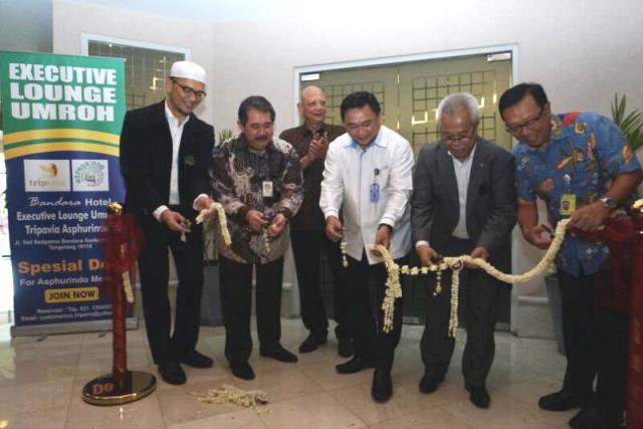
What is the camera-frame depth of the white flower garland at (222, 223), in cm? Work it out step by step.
Edge pixels: (196, 216), (231, 242)
Physical size across the line of sight ≈ 22.4 cm
Apparent size = √((231 − 196)² + (242 − 216)²) = 44 px
Focal length ≈ 450 px
Depth = focal length × physical size ÷ apparent size = 450 × 22.4 ÷ 44 = 229.1 cm
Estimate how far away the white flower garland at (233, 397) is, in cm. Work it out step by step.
Edge pixels: (197, 395), (268, 403)
Physical size across the line of sight ≈ 35.4 cm
Apparent size = √((268 − 197)² + (403 − 395)²) = 71 px
Depth = focal length × physical size ÷ apparent size = 450 × 35.4 ÷ 71 = 224.4 cm
